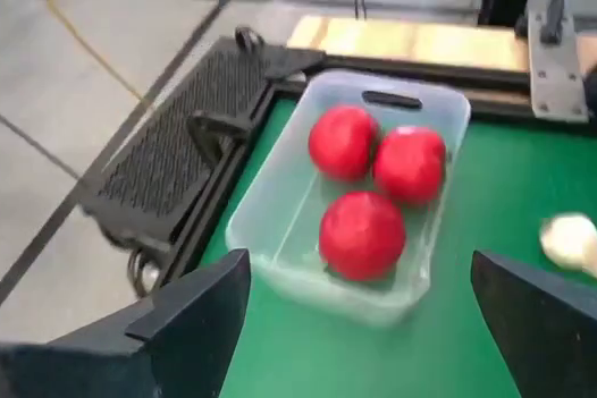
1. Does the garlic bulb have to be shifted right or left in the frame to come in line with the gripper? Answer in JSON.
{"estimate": "left"}
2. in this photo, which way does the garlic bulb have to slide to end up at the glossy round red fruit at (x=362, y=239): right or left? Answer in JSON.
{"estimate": "left"}
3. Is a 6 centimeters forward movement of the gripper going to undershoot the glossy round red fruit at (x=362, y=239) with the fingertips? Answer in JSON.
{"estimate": true}
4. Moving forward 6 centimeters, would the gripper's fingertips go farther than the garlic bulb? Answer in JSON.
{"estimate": false}
